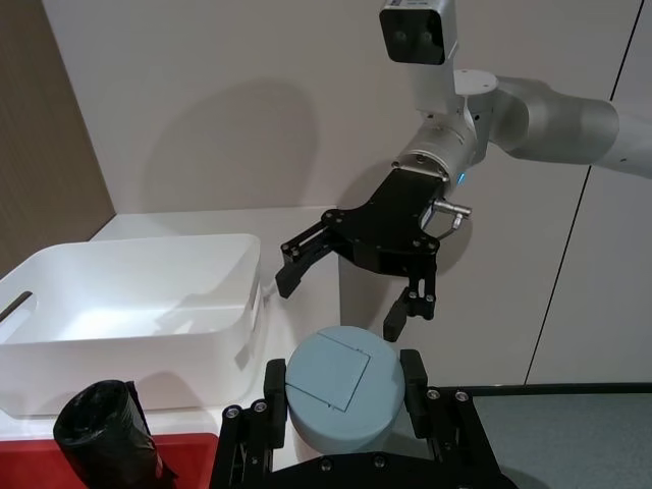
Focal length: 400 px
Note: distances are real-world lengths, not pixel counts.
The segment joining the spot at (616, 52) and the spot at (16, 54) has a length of 998 millimeters.
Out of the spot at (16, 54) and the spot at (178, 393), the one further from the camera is the spot at (16, 54).
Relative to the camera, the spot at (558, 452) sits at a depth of 1041 millimeters.
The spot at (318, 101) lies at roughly 746 millimeters from the camera.
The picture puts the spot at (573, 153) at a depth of 395 millimeters.
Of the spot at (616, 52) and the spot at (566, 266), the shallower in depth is the spot at (616, 52).
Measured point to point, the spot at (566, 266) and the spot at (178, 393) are 903 millimeters apart.
